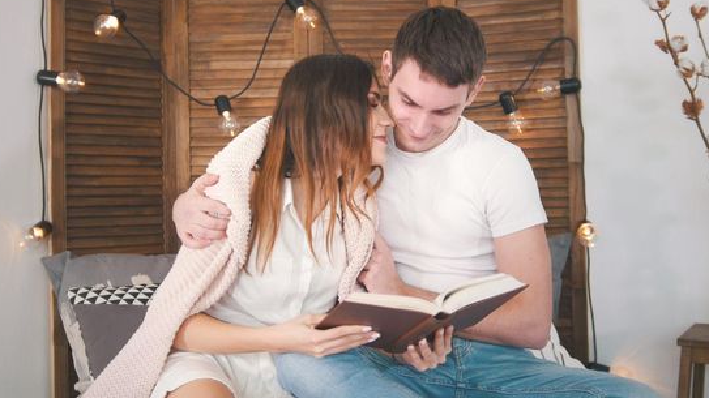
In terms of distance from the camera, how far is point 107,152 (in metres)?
2.75

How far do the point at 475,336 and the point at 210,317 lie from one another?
565 mm

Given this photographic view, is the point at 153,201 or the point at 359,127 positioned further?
the point at 153,201

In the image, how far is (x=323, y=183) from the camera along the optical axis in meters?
1.61

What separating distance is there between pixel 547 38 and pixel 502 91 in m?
0.26

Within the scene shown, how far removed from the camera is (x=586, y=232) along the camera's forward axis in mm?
2647

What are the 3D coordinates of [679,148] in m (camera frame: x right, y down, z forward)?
(1.13, -0.18, 2.65)

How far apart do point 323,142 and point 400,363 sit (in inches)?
19.4

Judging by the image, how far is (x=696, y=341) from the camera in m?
2.24

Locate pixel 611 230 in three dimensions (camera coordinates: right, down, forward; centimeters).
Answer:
(92, 11, 273)

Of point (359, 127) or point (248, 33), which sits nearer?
point (359, 127)

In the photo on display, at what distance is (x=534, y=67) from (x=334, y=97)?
1.45m

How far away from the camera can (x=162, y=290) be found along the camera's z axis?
1.55 metres

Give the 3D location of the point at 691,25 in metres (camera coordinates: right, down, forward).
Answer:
(1.16, -0.60, 2.63)

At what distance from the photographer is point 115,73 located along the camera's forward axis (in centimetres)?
277

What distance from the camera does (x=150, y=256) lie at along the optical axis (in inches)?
101

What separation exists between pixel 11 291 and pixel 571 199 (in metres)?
1.94

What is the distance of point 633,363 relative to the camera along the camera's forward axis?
2.71 m

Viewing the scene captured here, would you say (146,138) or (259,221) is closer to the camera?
(259,221)

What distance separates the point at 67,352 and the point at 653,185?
2.09 m

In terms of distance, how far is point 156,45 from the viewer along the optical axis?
292 cm
